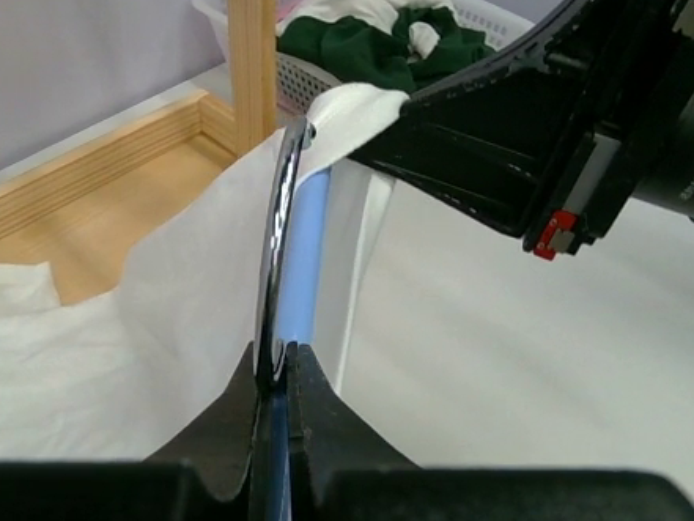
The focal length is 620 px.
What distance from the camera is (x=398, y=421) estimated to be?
1.564ft

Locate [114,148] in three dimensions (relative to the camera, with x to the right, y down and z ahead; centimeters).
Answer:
(-24.2, -11.6, 62.1)

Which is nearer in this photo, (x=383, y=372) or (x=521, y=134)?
(x=521, y=134)

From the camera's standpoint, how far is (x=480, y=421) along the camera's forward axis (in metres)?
0.483

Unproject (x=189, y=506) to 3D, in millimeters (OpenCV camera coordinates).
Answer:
(-9, 14, 33)

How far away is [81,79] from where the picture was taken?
676mm

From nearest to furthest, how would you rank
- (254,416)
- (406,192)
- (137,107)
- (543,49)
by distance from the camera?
1. (254,416)
2. (543,49)
3. (406,192)
4. (137,107)

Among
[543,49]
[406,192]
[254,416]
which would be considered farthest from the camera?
[406,192]

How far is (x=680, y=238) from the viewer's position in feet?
2.120

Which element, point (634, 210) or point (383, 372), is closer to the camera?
point (383, 372)

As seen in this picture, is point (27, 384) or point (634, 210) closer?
point (27, 384)

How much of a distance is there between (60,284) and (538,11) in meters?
0.762

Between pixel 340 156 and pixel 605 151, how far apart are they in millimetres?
88

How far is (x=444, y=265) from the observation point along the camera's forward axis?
0.595 metres

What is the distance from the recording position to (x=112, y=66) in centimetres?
70.3

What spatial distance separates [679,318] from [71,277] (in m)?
0.551

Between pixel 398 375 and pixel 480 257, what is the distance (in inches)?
6.48

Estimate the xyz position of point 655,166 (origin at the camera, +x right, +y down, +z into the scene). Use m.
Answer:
(0.101, -0.031, 0.212)

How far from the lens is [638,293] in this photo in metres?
0.590

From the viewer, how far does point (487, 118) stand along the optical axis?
0.757 feet

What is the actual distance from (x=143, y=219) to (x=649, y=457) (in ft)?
1.598

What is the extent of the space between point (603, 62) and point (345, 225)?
0.105 meters

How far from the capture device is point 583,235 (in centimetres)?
22.2
